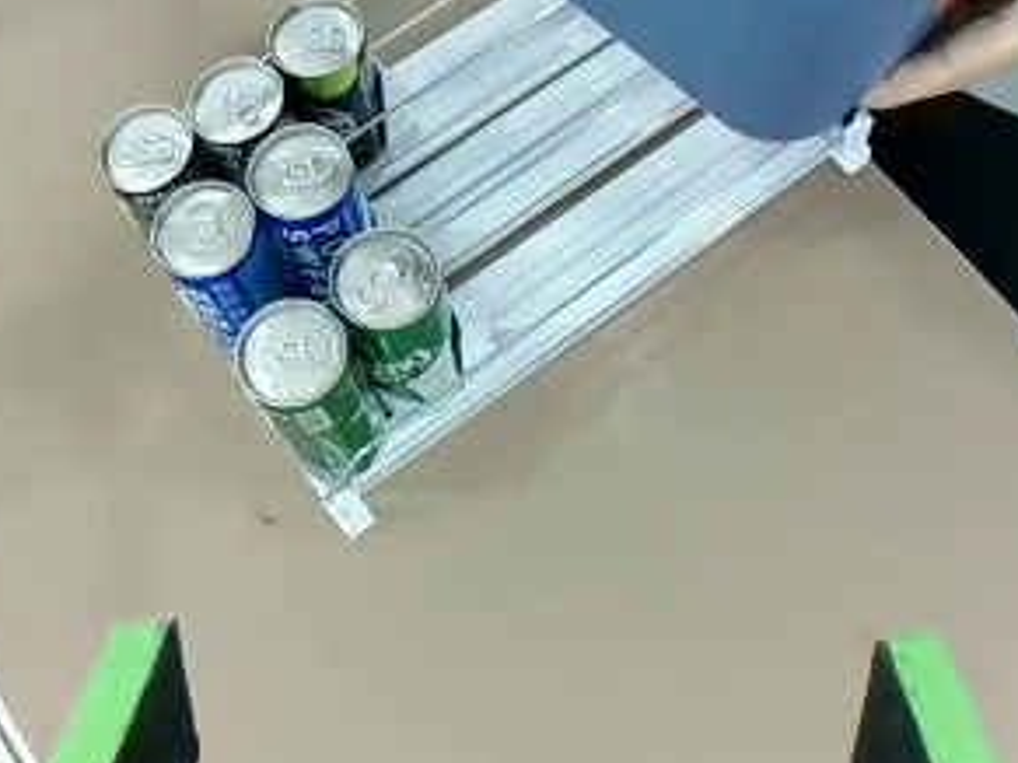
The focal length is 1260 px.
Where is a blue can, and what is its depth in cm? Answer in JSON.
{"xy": [302, 180], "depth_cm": 59.5}
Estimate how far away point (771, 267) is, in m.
0.713
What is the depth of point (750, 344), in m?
0.697
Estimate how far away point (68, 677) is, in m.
0.646
